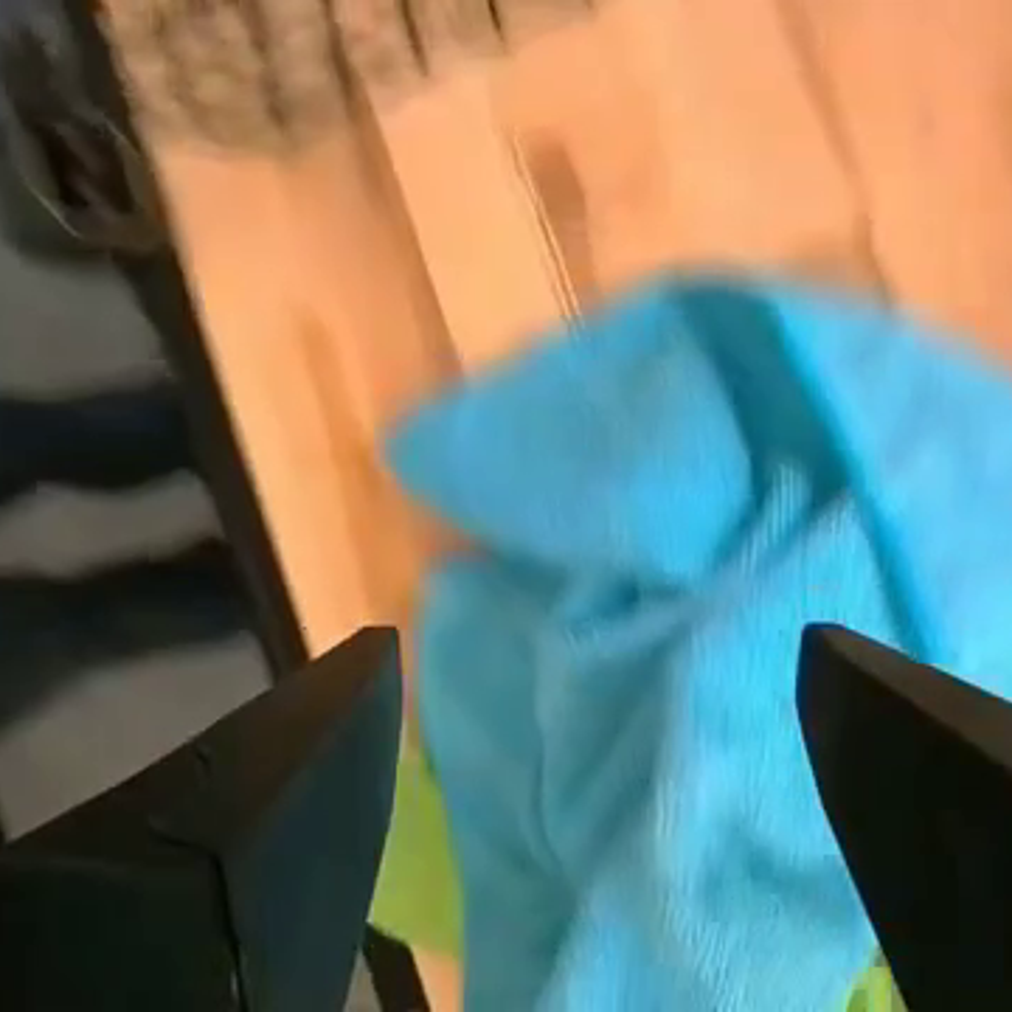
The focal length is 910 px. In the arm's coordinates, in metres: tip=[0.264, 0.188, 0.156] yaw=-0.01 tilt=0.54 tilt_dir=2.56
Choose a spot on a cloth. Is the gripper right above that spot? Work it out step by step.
Cloth: at (749, 465)
Going straight down, the gripper lands at: (785, 555)
Error right in the image ≈ -0.012 m
Error up in the image ≈ 0.020 m
Image right, in the arm's axes = (cos(yaw), sin(yaw)) = (cos(-0.01), sin(-0.01)) = (1.000, -0.010)
Image up, in the arm's axes = (-sin(yaw), cos(yaw)) = (0.010, 1.000)
Move = error right · image right + error up · image up = -0.012 · (1.000, -0.010) + 0.020 · (0.010, 1.000) = (-0.012, 0.020) m
Target = tip + move = (0.264, 0.188) + (-0.012, 0.020) = (0.252, 0.208) m
Length of the move = √((-0.012)² + 0.020²) = 0.023 m
Lined up (within 0.02 m)? 0.023 ≥ 0.02, so no
